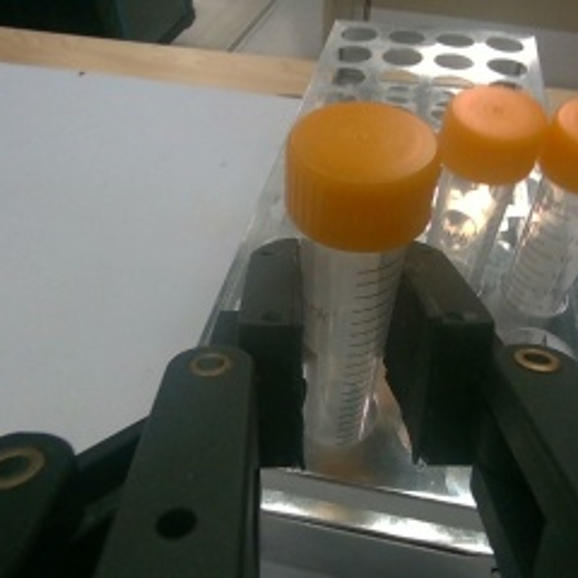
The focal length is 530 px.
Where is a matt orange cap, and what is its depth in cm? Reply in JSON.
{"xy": [494, 119], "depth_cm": 10.3}
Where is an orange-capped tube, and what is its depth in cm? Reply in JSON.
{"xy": [360, 150], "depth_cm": 6.3}
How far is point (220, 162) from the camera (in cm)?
31.1
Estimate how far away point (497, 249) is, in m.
0.155
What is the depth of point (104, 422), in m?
0.199
